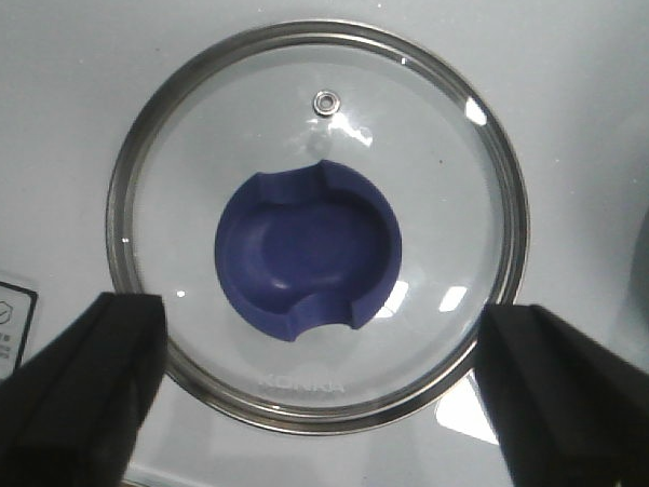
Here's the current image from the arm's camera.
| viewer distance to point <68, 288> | 9.3 inches |
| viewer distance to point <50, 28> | 8.7 inches |
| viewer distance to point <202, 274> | 9.2 inches |
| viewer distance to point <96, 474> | 2.9 inches |
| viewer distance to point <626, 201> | 8.9 inches |
